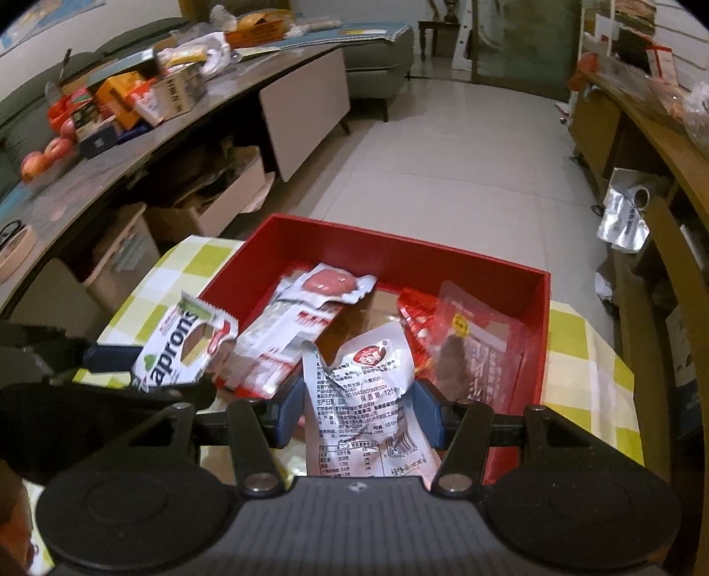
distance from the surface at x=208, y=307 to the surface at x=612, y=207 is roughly 803 millimeters
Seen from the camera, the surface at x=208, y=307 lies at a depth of 196 millimeters.
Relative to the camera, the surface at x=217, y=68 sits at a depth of 730 millimeters.
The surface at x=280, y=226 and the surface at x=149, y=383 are 219 millimeters apart.
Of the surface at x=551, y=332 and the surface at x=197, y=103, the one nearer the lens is the surface at x=551, y=332.
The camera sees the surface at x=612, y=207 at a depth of 561 millimeters.
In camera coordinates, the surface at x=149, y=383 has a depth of 174 millimeters.
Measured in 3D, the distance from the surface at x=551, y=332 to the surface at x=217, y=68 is 1059 millimeters.
